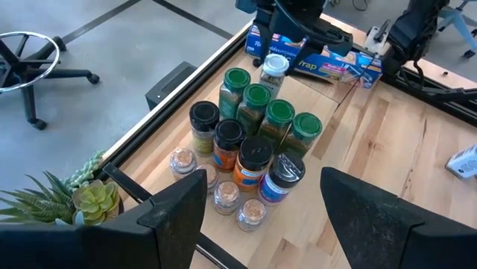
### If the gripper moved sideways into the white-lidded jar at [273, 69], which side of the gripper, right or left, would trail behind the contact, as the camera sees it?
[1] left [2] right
1

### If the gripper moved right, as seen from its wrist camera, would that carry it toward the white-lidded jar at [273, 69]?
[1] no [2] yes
2

